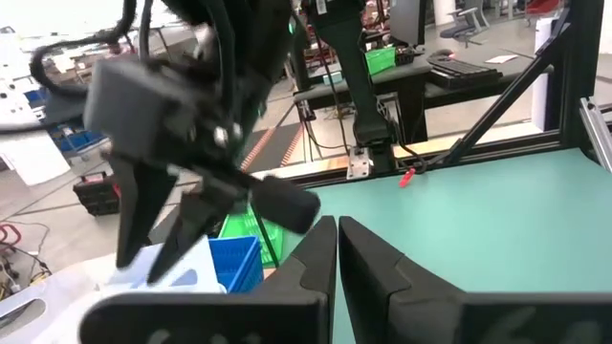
<question>I want to know how far the spot at pixel (34, 256) is from the camera.</question>
<answer>109.5 inches</answer>
<question>Need depth of the spot at pixel (506, 203) from the camera.</question>
<answer>20.2 inches</answer>
<question>What's the z-distance of the spot at pixel (392, 329) from the camera?</question>
<answer>2.2 inches</answer>
<question>For this image, determine the depth of the spot at pixel (588, 153).</question>
<answer>21.9 inches</answer>
